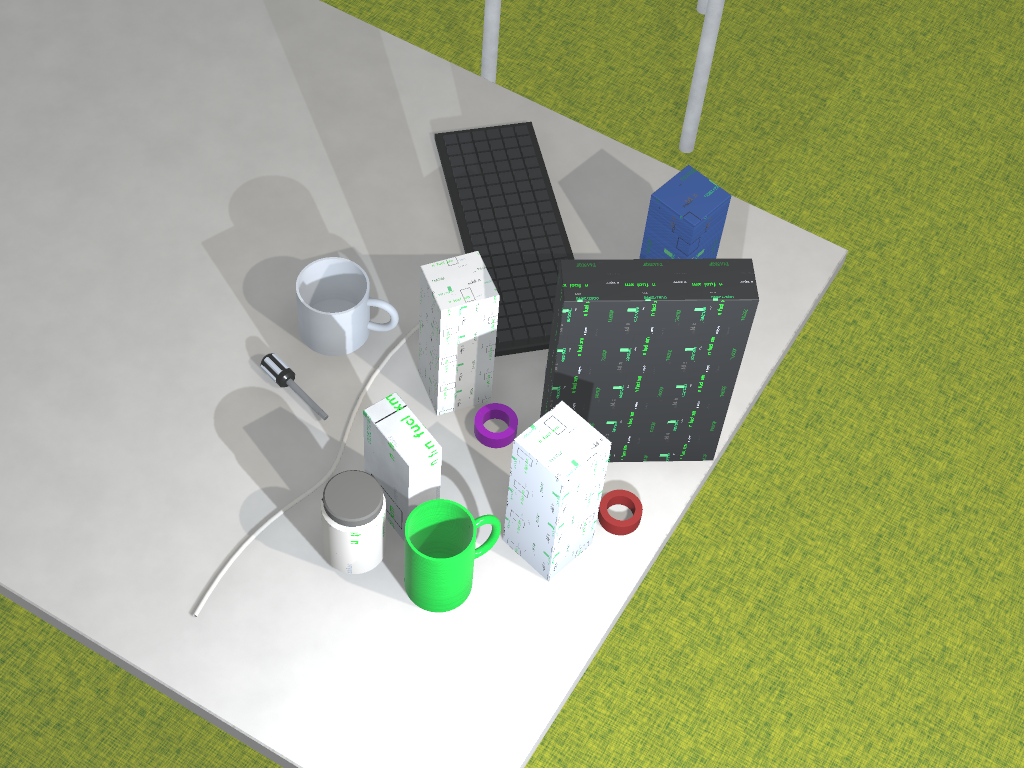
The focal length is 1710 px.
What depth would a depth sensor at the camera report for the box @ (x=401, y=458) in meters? approximately 1.76 m
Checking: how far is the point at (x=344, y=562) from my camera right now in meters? approximately 1.84 m
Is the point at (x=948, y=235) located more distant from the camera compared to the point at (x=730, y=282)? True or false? true
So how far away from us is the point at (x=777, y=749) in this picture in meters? approximately 2.51 m
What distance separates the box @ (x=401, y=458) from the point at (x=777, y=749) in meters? approximately 1.02 m
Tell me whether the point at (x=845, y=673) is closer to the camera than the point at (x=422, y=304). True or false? false
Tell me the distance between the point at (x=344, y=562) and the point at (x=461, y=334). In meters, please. approximately 0.28 m
